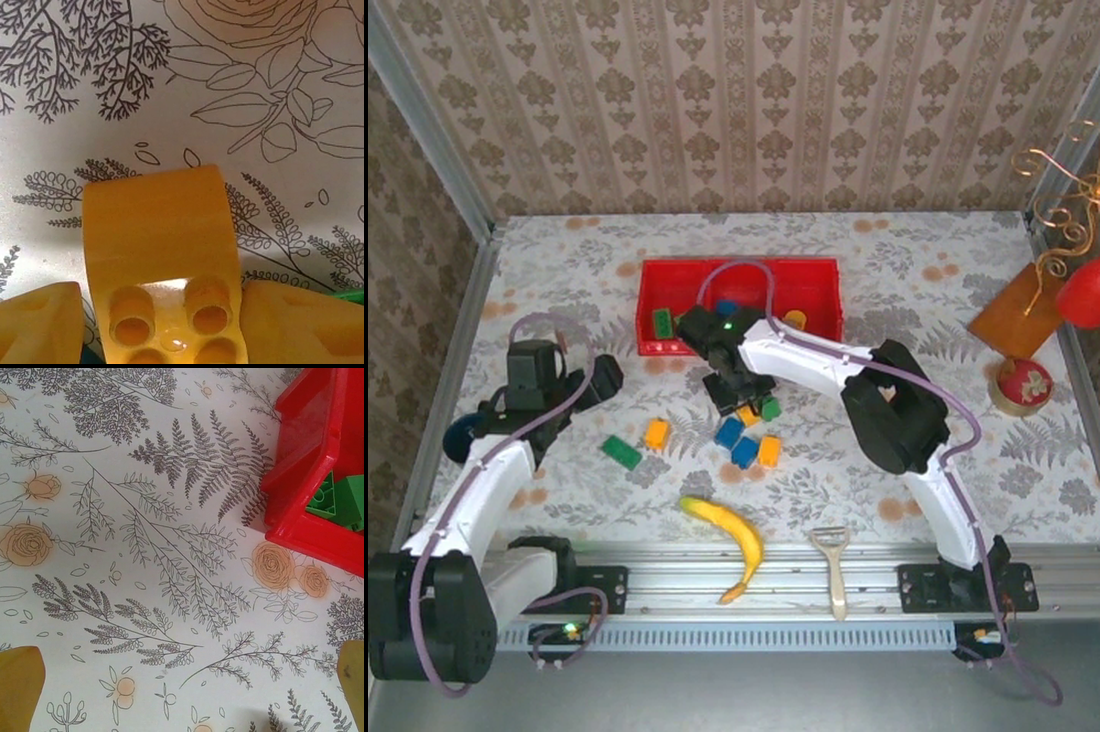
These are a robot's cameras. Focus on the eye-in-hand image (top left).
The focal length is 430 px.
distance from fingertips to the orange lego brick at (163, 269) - 0.009 m
